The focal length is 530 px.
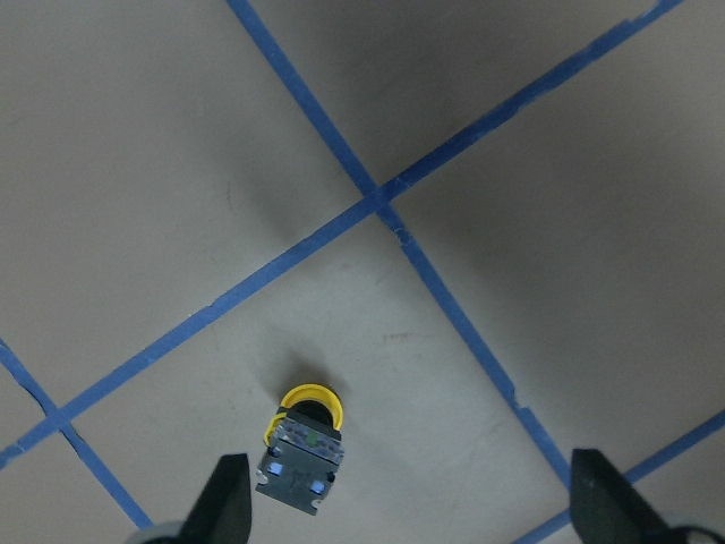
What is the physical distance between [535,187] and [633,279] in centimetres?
8.1

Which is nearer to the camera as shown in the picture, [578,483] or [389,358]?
[578,483]

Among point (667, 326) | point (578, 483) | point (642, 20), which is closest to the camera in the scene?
point (578, 483)

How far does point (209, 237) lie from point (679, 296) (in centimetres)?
27.9

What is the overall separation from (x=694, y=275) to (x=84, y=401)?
37.8cm

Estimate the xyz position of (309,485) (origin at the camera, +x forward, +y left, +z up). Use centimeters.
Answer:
(27.4, 3.2, -11.1)

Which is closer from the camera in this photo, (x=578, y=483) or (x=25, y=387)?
(x=578, y=483)

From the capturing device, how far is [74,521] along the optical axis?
0.344 metres

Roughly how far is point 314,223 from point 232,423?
0.136 metres

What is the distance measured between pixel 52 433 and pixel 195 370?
104mm

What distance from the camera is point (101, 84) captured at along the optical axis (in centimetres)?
29.4

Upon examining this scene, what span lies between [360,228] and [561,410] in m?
0.167

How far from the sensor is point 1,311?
0.319 m

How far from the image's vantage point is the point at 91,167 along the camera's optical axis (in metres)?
0.302

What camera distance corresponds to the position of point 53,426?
0.333 metres

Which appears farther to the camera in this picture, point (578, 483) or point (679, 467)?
point (679, 467)

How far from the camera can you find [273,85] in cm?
29.3

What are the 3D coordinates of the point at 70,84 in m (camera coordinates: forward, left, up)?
(0.294, 0.167, 0.104)

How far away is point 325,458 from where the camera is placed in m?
0.273

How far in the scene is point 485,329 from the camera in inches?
12.55

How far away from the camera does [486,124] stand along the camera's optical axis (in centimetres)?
29.6

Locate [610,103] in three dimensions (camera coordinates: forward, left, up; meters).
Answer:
(0.294, -0.132, 0.094)

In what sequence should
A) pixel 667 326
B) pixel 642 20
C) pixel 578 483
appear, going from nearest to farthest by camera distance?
pixel 578 483
pixel 642 20
pixel 667 326
